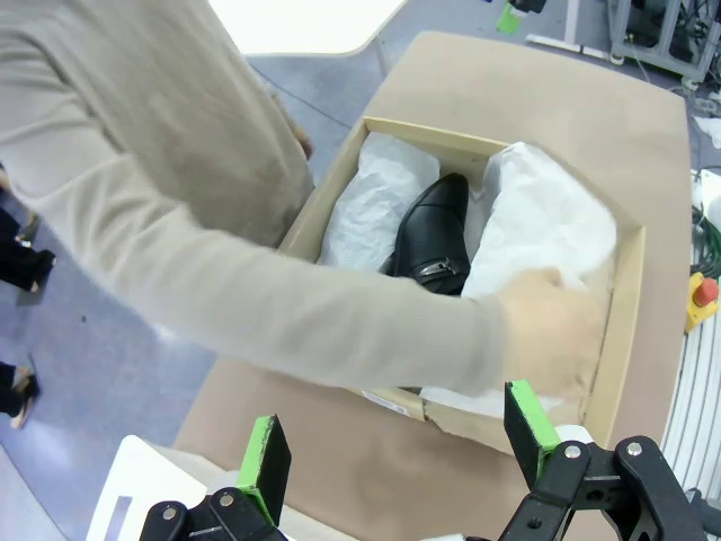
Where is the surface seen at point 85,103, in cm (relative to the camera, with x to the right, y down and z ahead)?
(-28.0, -17.6, 32.1)

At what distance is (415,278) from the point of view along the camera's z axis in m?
0.43

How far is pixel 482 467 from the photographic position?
42.7 cm

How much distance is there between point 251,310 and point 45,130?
0.27 metres

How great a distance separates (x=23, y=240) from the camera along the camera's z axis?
7.192 ft

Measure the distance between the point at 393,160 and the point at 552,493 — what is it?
50.7 cm

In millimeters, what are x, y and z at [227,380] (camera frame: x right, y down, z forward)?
(-188, 144, 539)

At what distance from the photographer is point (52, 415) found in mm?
1702

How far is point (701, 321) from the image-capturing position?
0.50 metres

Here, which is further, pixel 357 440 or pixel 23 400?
pixel 23 400

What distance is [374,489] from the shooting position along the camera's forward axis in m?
0.44

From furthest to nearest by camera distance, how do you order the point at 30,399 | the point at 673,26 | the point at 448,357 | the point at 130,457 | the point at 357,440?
the point at 30,399
the point at 673,26
the point at 357,440
the point at 130,457
the point at 448,357

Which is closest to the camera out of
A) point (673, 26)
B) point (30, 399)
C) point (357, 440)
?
point (357, 440)

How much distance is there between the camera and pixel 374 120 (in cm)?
53.0

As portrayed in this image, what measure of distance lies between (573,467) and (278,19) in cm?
119.4

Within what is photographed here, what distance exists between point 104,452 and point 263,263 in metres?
1.92

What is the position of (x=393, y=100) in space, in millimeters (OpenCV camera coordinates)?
(60, -325, 706)

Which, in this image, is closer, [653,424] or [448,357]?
[448,357]

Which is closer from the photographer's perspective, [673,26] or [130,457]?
[130,457]

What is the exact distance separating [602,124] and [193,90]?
651 millimetres

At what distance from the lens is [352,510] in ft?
1.43

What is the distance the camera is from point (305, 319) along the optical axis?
0.895 feet

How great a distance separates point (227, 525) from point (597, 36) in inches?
110.76
